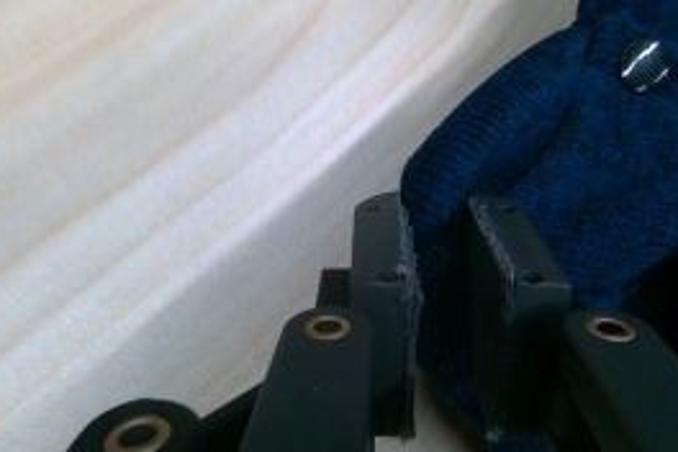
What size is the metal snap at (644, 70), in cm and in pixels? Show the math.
Physical size ≈ 1.0 cm
Opposite edges: (644, 39), (644, 91)
Apparent size = 91 - 39 = 52 px
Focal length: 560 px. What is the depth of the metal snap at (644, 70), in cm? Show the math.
Depth = focal length × physical size / apparent size = 560 × 1.0 / 52 = 10.8 cm
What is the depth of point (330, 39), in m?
0.163
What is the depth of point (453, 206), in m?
0.095
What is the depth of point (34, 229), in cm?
12.6
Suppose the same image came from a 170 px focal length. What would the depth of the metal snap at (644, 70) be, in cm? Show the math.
Depth = focal length × physical size / apparent size = 170 × 1.0 / 52 = 3.3 cm
